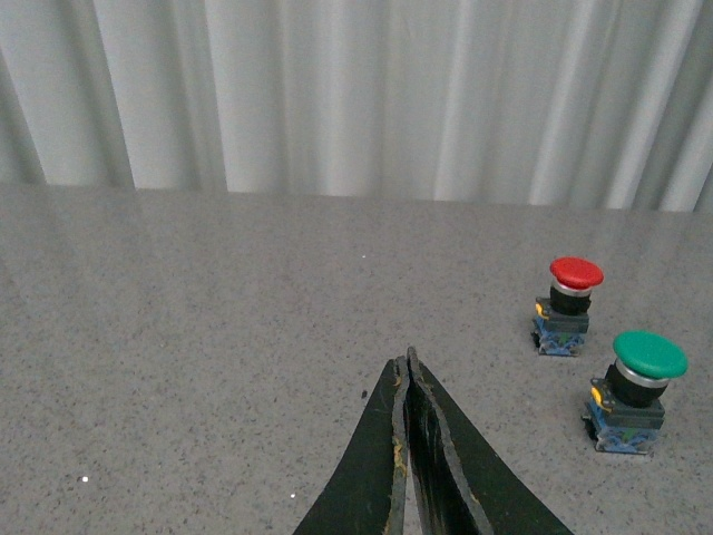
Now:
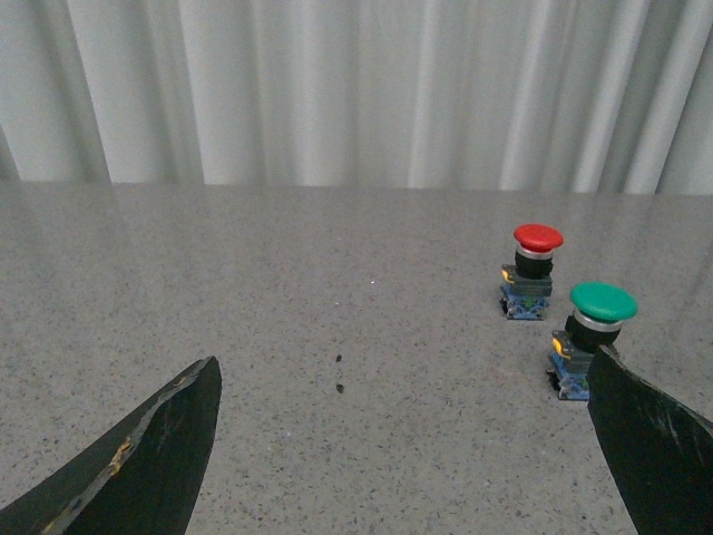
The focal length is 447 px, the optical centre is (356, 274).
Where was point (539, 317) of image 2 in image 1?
[573, 353]
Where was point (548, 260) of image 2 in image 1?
[586, 297]
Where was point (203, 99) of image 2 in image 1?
[228, 107]
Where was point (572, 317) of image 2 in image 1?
[613, 366]
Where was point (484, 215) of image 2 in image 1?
[513, 233]
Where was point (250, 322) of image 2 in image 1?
[273, 350]
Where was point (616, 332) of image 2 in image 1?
[662, 388]
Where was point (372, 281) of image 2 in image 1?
[398, 306]
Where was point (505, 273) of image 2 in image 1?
[538, 307]
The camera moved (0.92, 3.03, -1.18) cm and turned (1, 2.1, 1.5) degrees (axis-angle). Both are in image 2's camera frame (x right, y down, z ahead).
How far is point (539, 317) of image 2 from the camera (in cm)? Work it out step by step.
In image 1: (573, 353)
Lens distortion: small
With the camera's turn undone = (573, 353) rotated by (-1, -2.1, -1.5) degrees = (556, 354)
Shift in y = 354 - 317 = 37 px
Pixels from centre = 354 - 274 = 80 px
Depth = (focal length · move down - pixels from centre · move ahead) / shift = (447 · 3.03 - 80 · (-1.18)) / 37 = (1354.41 - (-94.4)) / 37 = 1448.81 / 37 = 39.2 cm
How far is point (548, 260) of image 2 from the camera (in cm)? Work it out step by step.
In image 1: (586, 297)
Lens distortion: small
With the camera's turn undone = (586, 297) rotated by (-1, -2.1, -1.5) degrees = (566, 299)
Shift in y = 299 - 260 = 39 px
Pixels from centre = 299 - 274 = 25 px
Depth = (focal length · move down - pixels from centre · move ahead) / shift = (447 · 3.03 - 25 · (-1.18)) / 39 = (1354.41 - (-29.5)) / 39 = 1383.91 / 39 = 35.5 cm
